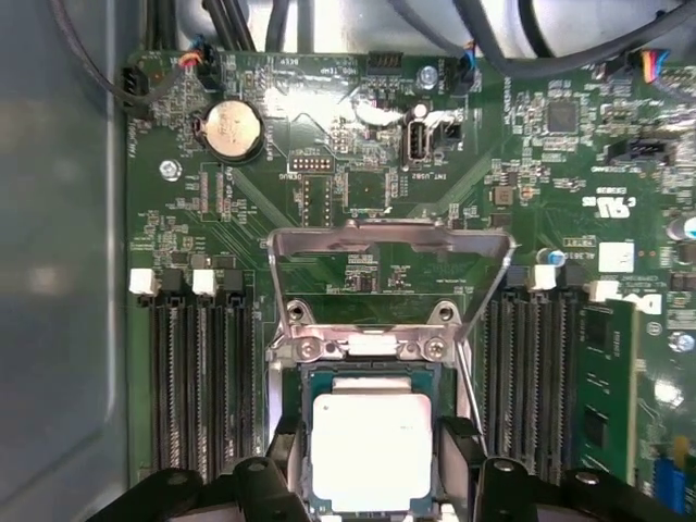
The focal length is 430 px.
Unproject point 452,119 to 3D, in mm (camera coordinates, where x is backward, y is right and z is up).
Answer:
(-163, 40, 56)

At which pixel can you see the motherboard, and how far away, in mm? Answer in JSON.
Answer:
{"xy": [272, 185], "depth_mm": 161}

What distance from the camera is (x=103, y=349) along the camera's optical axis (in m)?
0.151

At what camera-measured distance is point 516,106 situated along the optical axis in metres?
0.164

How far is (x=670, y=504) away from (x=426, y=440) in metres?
0.099

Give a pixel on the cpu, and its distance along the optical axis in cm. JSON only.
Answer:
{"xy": [370, 451], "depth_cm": 15.3}

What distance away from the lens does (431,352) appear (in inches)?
6.26

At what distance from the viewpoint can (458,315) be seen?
16.4 cm

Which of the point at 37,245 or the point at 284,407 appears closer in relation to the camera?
the point at 37,245

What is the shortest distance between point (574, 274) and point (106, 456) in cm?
17.5

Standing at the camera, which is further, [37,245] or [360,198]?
[360,198]

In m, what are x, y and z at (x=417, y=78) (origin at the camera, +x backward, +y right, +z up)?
(-0.162, 0.027, 0.071)

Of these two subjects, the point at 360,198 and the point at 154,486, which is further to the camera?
the point at 360,198

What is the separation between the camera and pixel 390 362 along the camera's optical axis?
0.159m

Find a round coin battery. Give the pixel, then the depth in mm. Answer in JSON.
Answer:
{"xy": [232, 128], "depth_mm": 154}

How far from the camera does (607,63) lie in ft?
0.534

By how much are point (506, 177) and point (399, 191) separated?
1.62 inches

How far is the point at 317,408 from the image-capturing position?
15.4cm

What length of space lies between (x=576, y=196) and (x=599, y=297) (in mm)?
42

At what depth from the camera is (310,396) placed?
157mm
